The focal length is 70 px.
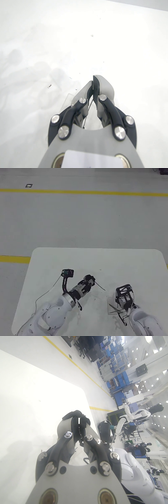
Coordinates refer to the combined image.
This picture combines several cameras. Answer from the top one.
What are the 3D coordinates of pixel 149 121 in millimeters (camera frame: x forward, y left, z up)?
(152, -145, -83)

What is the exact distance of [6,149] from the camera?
19.5 centimetres

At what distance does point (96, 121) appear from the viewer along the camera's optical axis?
17.2 centimetres

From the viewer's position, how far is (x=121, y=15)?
237mm

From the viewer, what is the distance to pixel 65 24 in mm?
271

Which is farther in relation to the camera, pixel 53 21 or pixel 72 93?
pixel 53 21

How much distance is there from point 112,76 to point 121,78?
2.4 cm

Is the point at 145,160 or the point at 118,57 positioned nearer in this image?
the point at 145,160

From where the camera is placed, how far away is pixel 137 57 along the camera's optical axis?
0.191 m

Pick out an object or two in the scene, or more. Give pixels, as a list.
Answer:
- black strand (85, 119)

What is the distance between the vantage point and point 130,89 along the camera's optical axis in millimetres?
176

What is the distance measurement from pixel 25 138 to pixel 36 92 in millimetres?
104

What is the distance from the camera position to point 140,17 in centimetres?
22.0

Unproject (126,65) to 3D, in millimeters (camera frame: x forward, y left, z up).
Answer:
(192, -122, 54)

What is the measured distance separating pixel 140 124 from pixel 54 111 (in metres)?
0.201

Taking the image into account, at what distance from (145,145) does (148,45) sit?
0.832ft

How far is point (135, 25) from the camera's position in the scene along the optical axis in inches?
8.55

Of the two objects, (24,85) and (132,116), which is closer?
(132,116)
